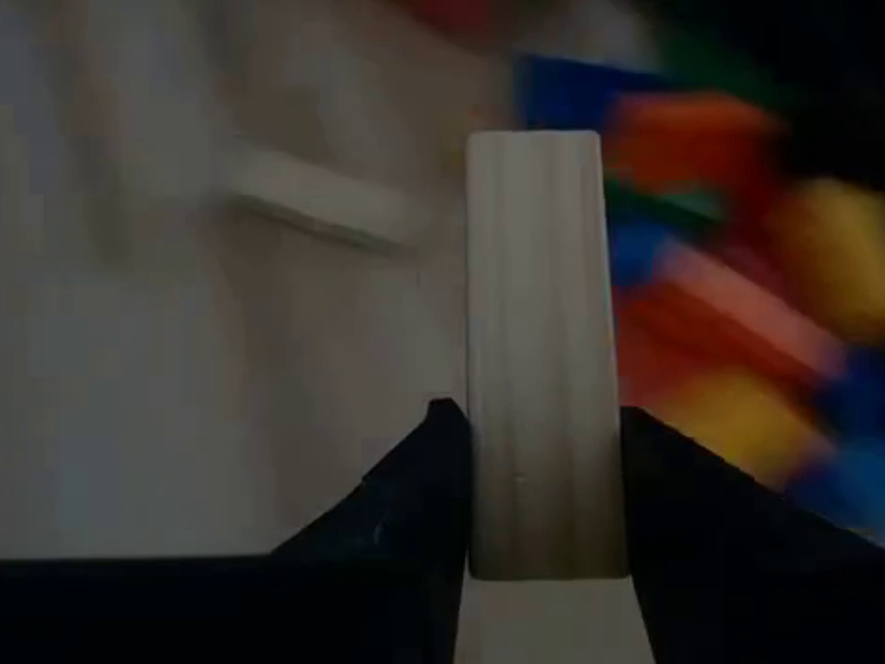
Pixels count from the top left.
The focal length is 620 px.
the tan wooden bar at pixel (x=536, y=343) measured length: 7.6 centimeters
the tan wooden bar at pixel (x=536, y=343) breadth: 2.4 centimeters
